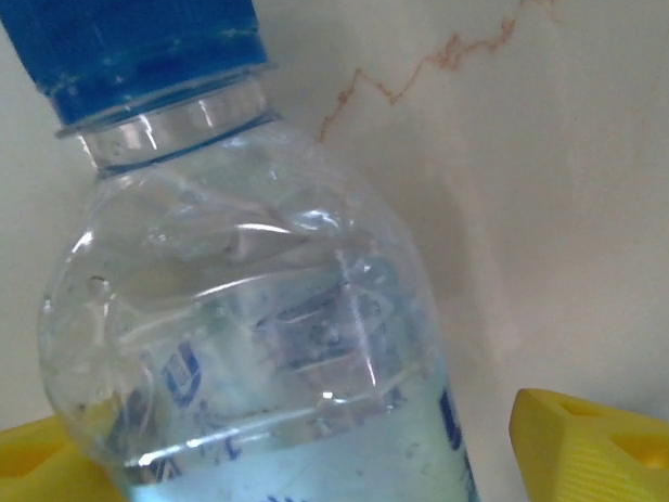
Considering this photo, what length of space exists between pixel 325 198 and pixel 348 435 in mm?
49

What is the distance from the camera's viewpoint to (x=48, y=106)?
3.52 inches

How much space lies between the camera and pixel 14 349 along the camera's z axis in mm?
109

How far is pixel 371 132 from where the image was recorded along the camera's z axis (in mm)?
98

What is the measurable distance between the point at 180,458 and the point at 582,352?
117mm

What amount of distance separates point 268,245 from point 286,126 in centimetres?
3.3

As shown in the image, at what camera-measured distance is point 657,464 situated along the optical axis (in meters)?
0.071

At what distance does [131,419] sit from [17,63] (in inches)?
3.02

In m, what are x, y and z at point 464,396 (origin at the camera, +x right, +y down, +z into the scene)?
(0.039, 0.044, 0.128)

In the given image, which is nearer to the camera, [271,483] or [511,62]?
[271,483]

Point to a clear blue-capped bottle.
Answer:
[266, 320]

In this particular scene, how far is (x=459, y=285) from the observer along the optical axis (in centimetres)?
11.4

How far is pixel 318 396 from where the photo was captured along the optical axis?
0.064m

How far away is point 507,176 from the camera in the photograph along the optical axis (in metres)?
0.105

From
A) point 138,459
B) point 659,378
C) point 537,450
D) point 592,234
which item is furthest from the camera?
point 659,378

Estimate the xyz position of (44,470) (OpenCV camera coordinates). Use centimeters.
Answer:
(-4.2, 3.2, 6.1)

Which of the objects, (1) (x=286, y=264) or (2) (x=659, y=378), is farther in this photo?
(2) (x=659, y=378)

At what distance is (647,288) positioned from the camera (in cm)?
12.0
